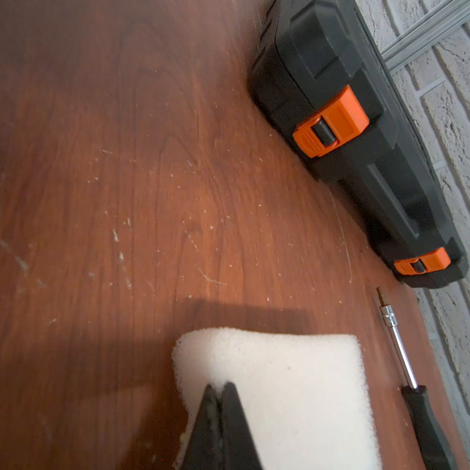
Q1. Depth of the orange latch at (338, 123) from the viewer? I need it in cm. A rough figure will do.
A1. 21

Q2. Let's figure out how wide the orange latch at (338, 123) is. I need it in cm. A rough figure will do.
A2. 4

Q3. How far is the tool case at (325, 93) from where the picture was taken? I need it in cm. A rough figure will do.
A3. 20

